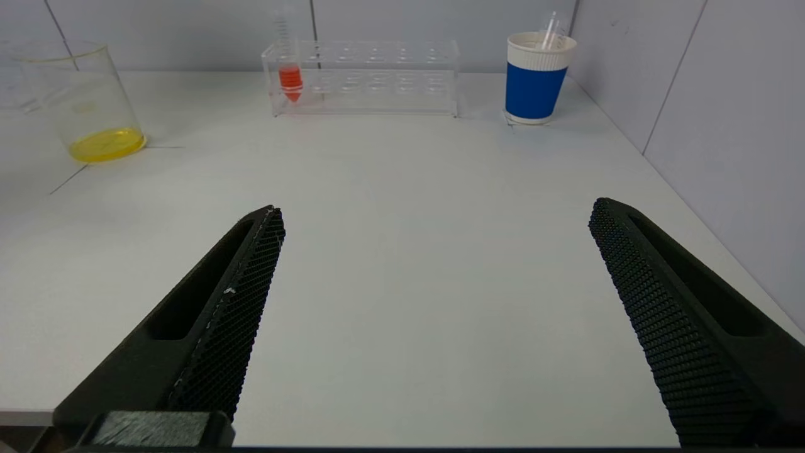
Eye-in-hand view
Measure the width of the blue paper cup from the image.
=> about 6.3 cm
